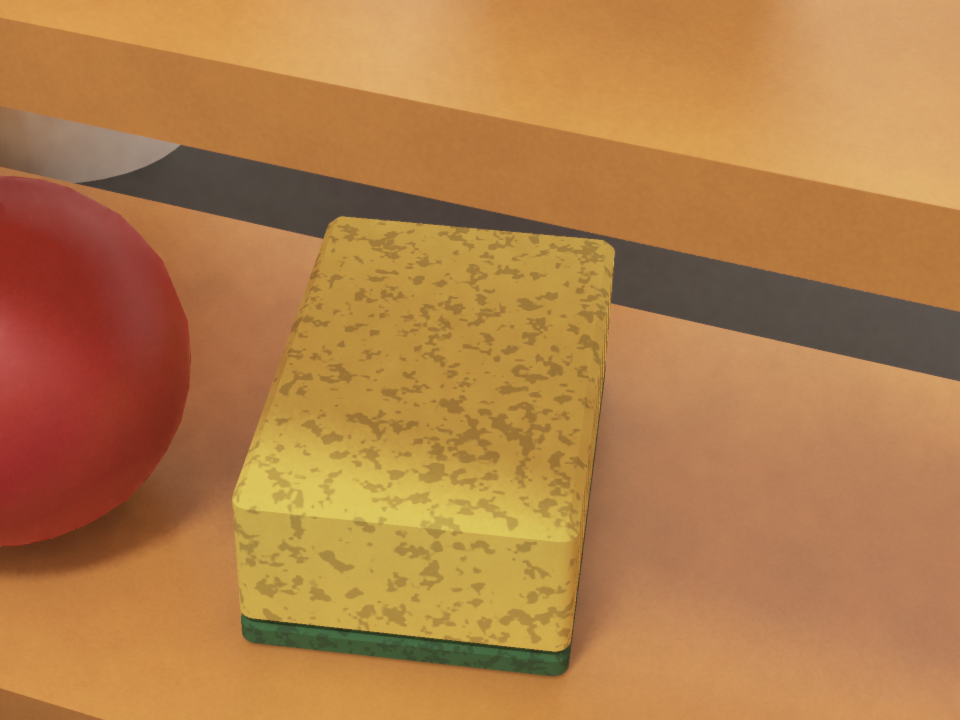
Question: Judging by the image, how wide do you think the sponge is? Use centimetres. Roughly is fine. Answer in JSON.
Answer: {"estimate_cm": 7}

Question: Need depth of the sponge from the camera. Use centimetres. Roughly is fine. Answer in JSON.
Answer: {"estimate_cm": 37}

